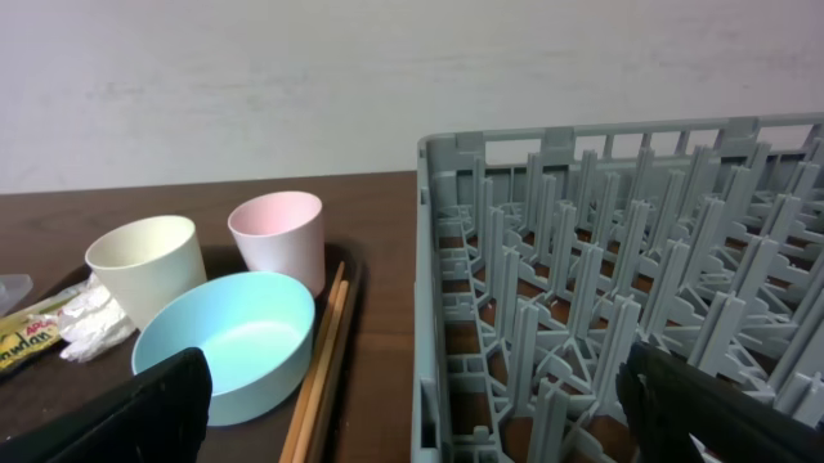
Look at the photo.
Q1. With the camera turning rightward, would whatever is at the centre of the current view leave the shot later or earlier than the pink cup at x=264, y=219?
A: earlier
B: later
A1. B

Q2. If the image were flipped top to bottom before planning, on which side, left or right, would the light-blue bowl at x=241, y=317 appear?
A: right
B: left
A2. B

